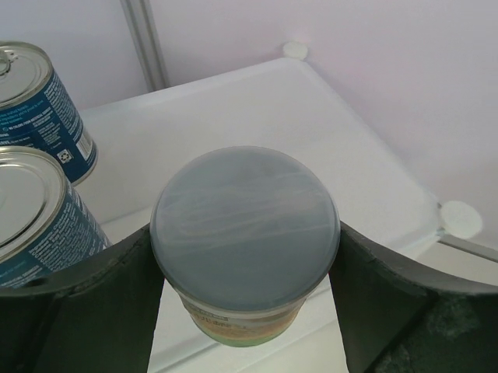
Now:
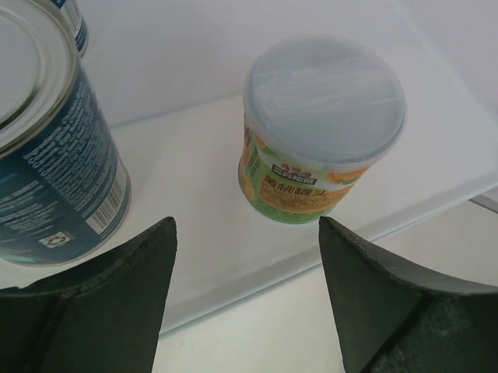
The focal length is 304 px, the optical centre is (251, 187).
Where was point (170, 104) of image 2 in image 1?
[153, 199]
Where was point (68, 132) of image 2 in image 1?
[58, 234]
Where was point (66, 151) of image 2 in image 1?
[57, 245]
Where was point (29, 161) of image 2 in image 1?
[32, 253]
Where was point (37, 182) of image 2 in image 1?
[38, 266]
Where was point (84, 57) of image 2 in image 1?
[94, 170]
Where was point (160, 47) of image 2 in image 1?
[149, 157]
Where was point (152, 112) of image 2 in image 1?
[139, 206]
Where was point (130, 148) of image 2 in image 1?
[121, 235]
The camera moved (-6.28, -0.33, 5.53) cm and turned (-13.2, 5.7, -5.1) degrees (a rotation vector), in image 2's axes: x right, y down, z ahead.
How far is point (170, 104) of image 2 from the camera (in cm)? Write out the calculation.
Match in image 1: (153, 199)
Lens distortion: small
With the camera's turn undone = (153, 199) rotated by (13.2, -5.7, 5.1) degrees = (118, 117)
Parallax in x = 118 − 170 = -52 px
Pixels from centre = 118 − 251 = -133 px
Depth = (focal length × move right − pixels from centre × move ahead) / parallax = (304 × (-6.28) − (-133) × 5.53) / (-52) = (-1909.12 − (-735.49)) / (-52) = -1173.63 / (-52) = 22.6 cm
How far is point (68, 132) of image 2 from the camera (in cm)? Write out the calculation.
Match in image 1: (58, 234)
Lens distortion: small
With the camera's turn undone = (58, 234) rotated by (13.2, -5.7, 5.1) degrees = (13, 144)
Parallax in x = 13 − 68 = -55 px
Pixels from centre = 13 − 251 = -238 px
Depth = (focal length × move right − pixels from centre × move ahead) / parallax = (304 × (-6.28) − (-238) × 5.53) / (-55) = (-1909.12 − (-1316.14)) / (-55) = -592.98 / (-55) = 10.8 cm
